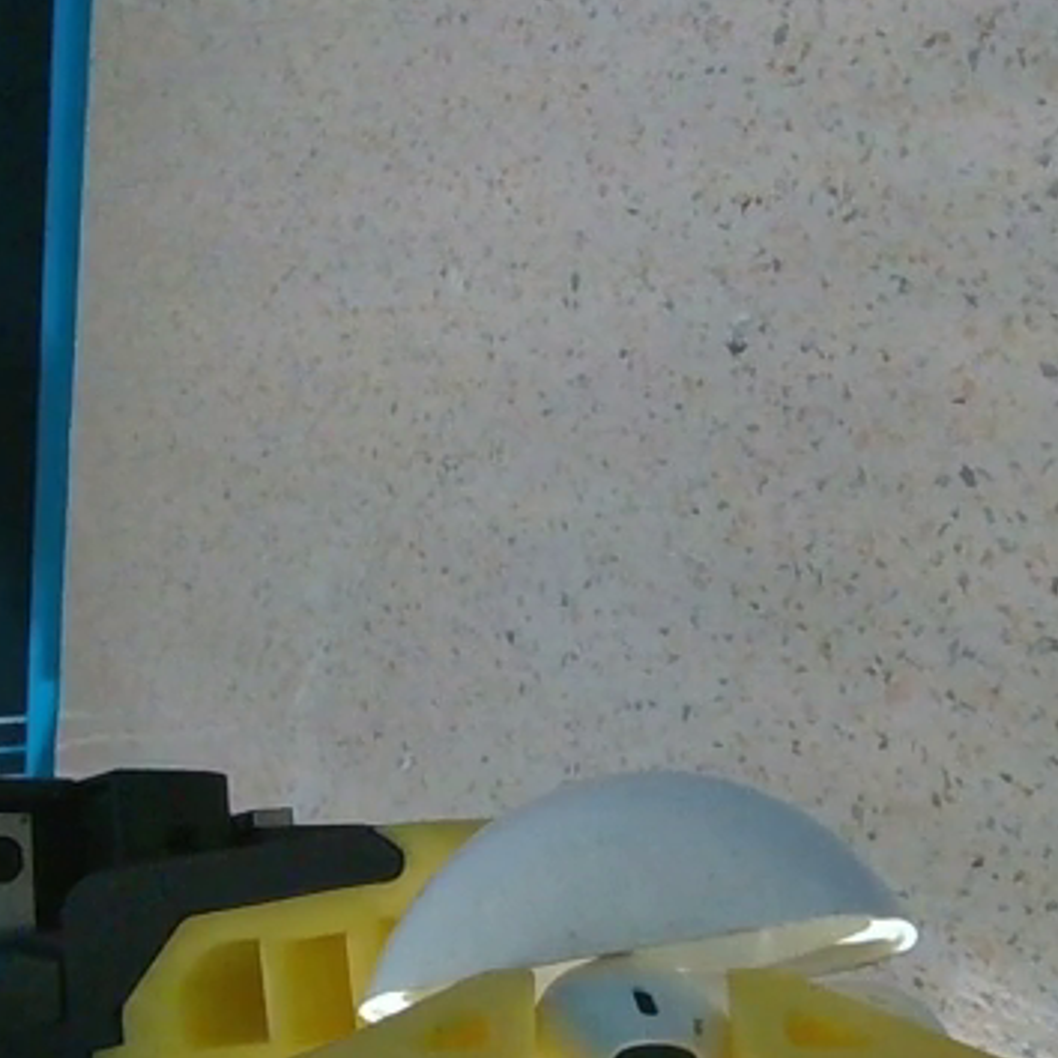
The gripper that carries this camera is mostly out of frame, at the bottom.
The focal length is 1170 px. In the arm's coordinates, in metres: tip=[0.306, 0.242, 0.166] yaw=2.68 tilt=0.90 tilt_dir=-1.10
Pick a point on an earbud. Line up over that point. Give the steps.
Earbud: pixel (632, 1035)
Going straight down, the gripper lands at: (637, 1032)
Gap right in the picture ≈ 0.005 m
Gap up in the picture ≈ 0.001 m
Picture right, in the arm's axes = (cos(yaw), sin(yaw)) = (cos(2.68), sin(2.68)) = (-0.895, 0.445)
Picture up, in the arm's axes = (-sin(yaw), cos(yaw)) = (-0.445, -0.895)
Move = gap right · picture right + gap up · picture up = 0.005 · (-0.895, 0.445) + 0.001 · (-0.445, -0.895) = (-0.005, 0.001) m
Target = tip + move = (0.306, 0.242) + (-0.005, 0.001) = (0.301, 0.243) m
Length of the move = √((-0.005)² + 0.001²) = 0.005 m
Lined up before the move (within 0.02 m)? 0.005 < 0.02, so yes
